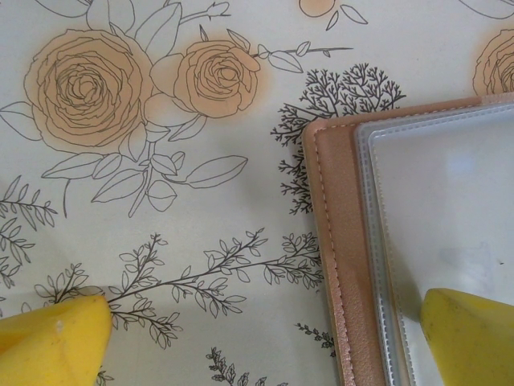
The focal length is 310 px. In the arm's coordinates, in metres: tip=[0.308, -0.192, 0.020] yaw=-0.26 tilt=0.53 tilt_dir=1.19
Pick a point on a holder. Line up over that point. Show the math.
Holder: pixel (337, 241)
Going straight down, the gripper lands at: (264, 302)
Error right in the image ≈ 0.022 m
Error up in the image ≈ 0.019 m
Image right, in the arm's axes = (cos(yaw), sin(yaw)) = (cos(-0.26), sin(-0.26)) = (0.966, -0.257)
Image up, in the arm's axes = (-sin(yaw), cos(yaw)) = (0.257, 0.966)
Move = error right · image right + error up · image up = 0.022 · (0.966, -0.257) + 0.019 · (0.257, 0.966) = (0.026, 0.013) m
Goal = tip + move = (0.308, -0.192) + (0.026, 0.013) = (0.334, -0.179) m
Distance to move = √(0.026² + 0.013²) = 0.029 m
Lined up before moving (within 0.02 m)? 0.029 ≥ 0.02, so no
